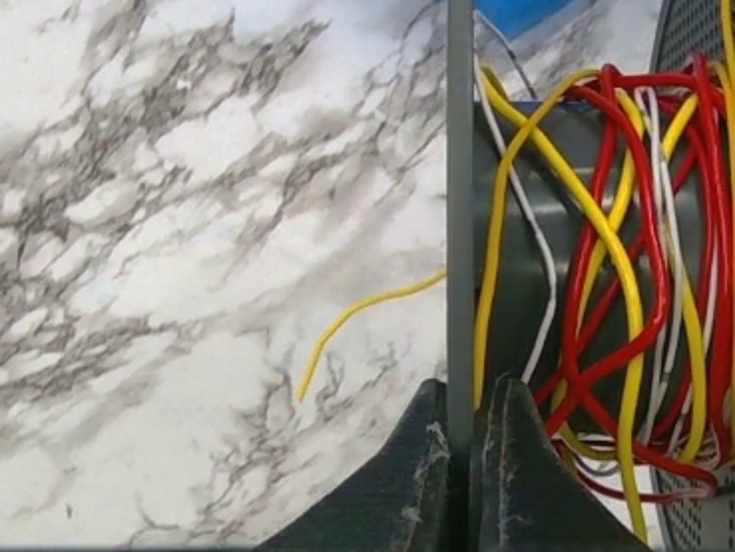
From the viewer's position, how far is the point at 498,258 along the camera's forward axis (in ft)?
0.532

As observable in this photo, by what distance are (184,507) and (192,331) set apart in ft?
0.293

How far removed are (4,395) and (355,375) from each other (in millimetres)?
174

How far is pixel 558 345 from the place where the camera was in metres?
0.163

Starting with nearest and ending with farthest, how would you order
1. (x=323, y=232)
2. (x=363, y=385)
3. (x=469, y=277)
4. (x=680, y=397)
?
(x=469, y=277), (x=680, y=397), (x=363, y=385), (x=323, y=232)

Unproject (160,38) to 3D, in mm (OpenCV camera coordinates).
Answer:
(-119, -139, 538)

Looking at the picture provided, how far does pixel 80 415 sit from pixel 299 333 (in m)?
0.114

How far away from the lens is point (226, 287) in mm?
478

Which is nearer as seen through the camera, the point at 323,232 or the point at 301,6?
the point at 323,232

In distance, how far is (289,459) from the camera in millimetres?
442

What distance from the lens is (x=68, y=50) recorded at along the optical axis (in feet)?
1.769

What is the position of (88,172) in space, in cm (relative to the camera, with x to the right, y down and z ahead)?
(-15.0, -5.7, 51.0)

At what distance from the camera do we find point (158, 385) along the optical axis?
1.515ft

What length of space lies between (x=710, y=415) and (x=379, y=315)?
0.313 meters

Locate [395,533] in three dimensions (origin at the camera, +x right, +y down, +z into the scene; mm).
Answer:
(3, 24, 82)

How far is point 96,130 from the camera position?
1.700ft

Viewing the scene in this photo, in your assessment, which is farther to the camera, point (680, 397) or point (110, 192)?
point (110, 192)

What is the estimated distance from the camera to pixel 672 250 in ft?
0.515

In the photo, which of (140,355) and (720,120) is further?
(140,355)

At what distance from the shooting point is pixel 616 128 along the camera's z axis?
0.170 metres

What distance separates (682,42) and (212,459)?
0.322 m

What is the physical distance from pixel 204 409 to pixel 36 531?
3.68 inches

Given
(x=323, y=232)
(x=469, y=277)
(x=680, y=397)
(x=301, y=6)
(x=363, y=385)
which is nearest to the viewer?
(x=469, y=277)
